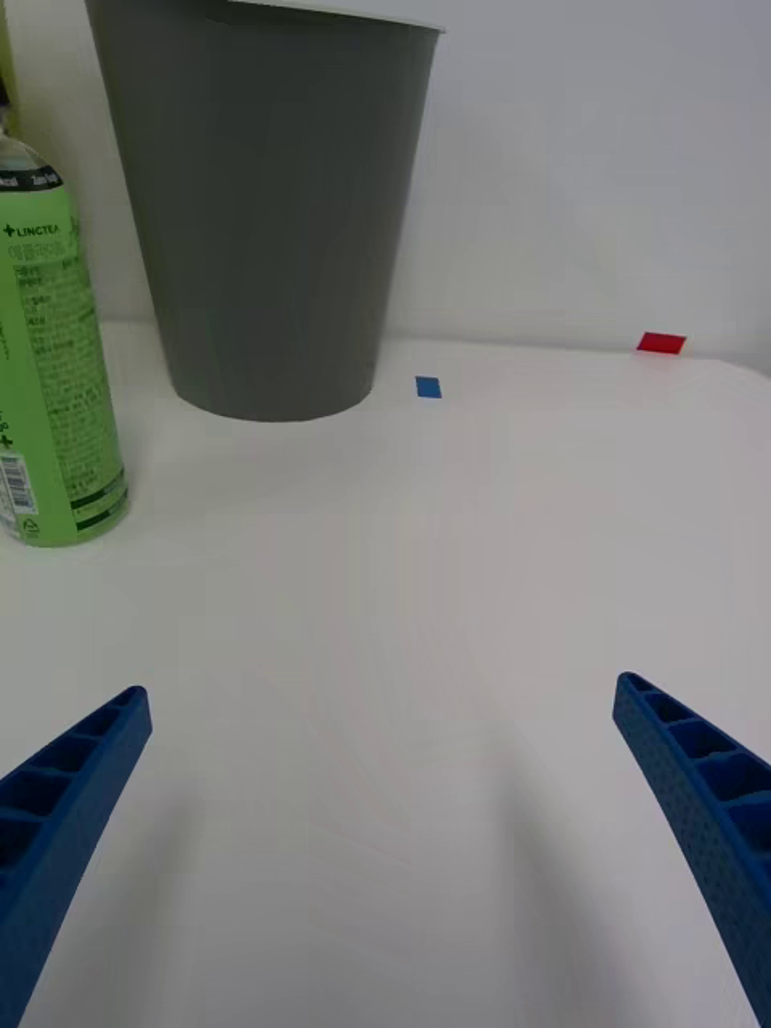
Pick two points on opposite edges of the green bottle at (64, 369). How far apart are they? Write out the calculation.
Real size ≈ 16.4 cm
Edges: (64, 182), (64, 545)
Size in the image = 545 − 182 = 363 px
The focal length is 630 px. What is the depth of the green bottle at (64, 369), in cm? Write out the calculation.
Depth = focal length × real size / size in the image = 630 × 16.4 / 363 = 28.5 cm
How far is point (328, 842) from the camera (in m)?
0.210
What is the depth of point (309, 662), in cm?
27.1
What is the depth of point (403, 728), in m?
0.249
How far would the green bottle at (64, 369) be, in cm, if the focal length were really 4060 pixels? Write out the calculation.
Depth = focal length × real size / size in the image = 4060 × 16.4 / 363 = 183.4 cm
